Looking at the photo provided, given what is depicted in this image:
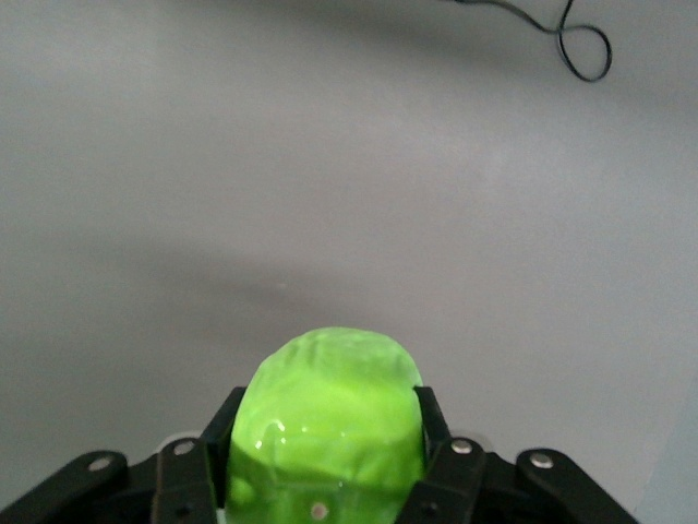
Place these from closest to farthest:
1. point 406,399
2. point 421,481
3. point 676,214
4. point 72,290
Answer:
point 421,481 → point 406,399 → point 676,214 → point 72,290

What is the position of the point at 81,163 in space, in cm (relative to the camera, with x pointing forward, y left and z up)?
(51.7, 33.5, 12.4)

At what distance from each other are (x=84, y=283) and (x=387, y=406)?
0.561m

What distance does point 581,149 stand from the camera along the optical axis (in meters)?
0.501

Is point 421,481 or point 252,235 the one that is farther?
point 252,235

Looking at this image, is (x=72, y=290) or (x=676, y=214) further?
(x=72, y=290)

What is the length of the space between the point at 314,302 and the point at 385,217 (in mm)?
142

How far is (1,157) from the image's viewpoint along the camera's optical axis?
518 mm

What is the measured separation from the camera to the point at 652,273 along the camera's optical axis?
531 mm

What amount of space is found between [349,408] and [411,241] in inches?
16.64

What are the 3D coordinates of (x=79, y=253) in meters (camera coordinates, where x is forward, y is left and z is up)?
(0.542, 0.354, 0.013)

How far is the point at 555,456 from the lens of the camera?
0.103m

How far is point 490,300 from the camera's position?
1.781 ft

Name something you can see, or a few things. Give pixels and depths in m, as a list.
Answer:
- apple [327, 419]: 0.115 m

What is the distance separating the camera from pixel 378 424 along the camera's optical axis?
0.117m

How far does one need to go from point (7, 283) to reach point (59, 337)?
0.096 metres

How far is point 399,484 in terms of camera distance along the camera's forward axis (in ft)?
0.376

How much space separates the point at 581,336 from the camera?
1.807 ft
